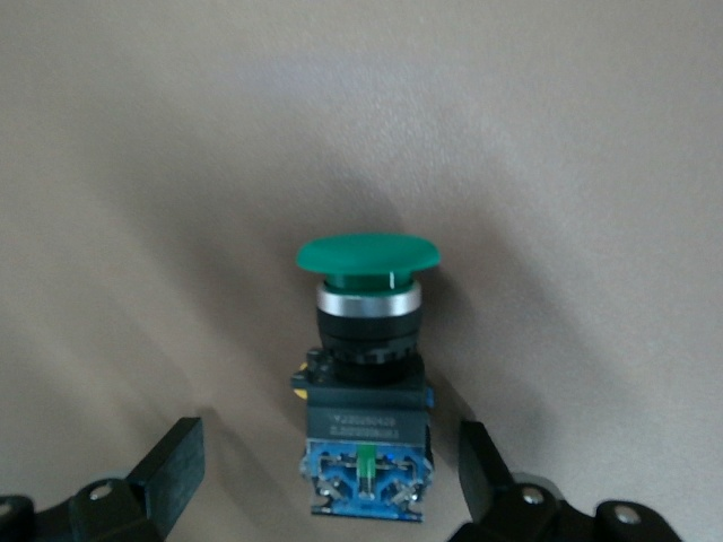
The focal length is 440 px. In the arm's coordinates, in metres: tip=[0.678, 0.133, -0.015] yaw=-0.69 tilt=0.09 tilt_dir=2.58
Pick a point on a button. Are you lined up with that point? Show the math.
Button: pixel (367, 254)
Going straight down, the gripper lands at: (335, 431)
Error right in the image ~ 0.015 m
Error up in the image ~ 0.071 m
Image right, in the arm's axes = (cos(yaw), sin(yaw)) = (cos(-0.69), sin(-0.69)) = (0.771, -0.637)
Image up, in the arm's axes = (-sin(yaw), cos(yaw)) = (0.637, 0.771)
Move = error right * image right + error up * image up = 0.015 * (0.771, -0.637) + 0.071 * (0.637, 0.771) = (0.057, 0.045) m
New position = tip + move = (0.678, 0.133) + (0.057, 0.045) = (0.735, 0.178) m
Distance to move = sqrt(0.057**2 + 0.045**2) = 0.073 m
Lined up (within 0.02 m)? 0.073 >= 0.02, so no
